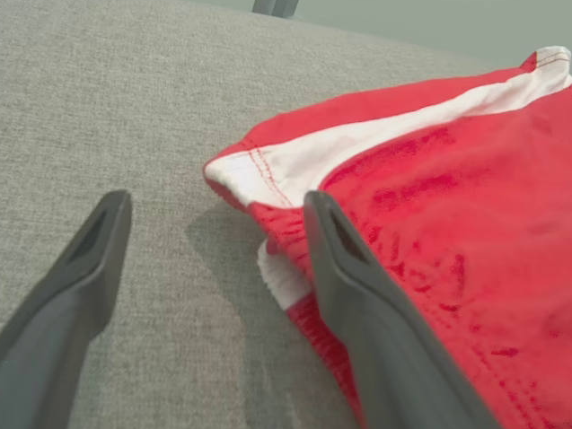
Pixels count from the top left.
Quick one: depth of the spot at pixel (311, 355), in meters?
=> The depth is 0.136 m.
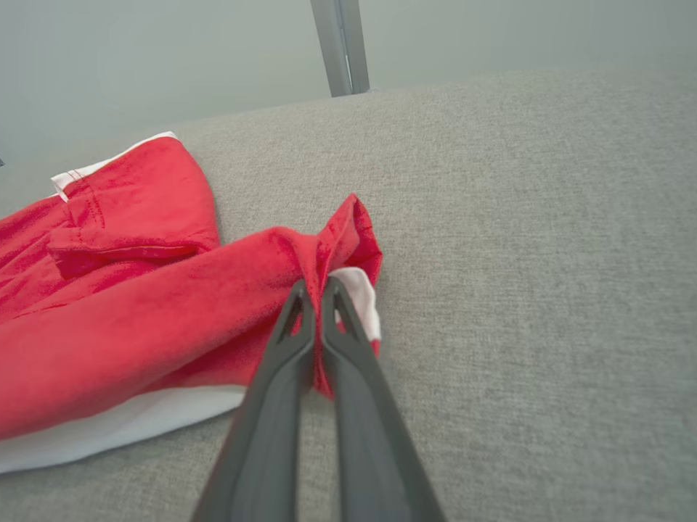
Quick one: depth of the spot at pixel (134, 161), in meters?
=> The depth is 0.262 m.
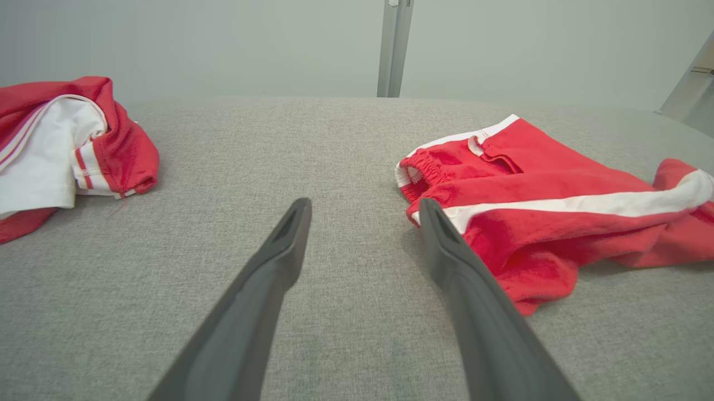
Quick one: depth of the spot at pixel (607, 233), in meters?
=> The depth is 0.171 m.
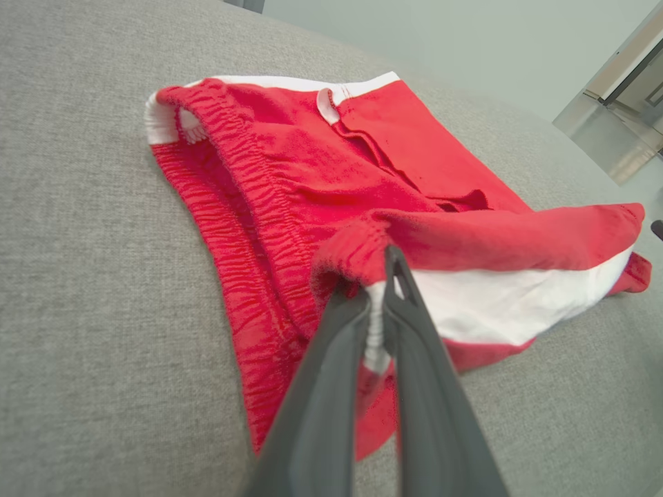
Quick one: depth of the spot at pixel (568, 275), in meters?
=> The depth is 0.193 m.
